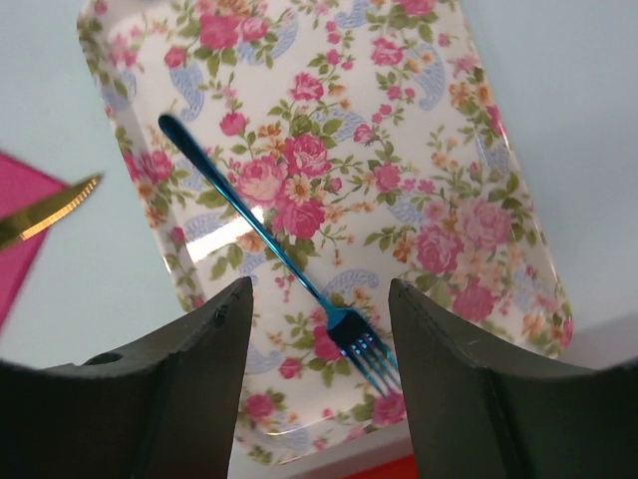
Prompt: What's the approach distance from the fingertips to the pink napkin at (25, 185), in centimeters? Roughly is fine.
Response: About 10 centimeters along the axis.

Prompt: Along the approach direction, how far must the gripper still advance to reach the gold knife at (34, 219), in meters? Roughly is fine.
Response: 0.08 meters ahead.

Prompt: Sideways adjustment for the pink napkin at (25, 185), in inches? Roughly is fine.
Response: That's 7 inches left.

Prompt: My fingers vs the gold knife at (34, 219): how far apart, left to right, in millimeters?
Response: Looks like 176 millimeters left.

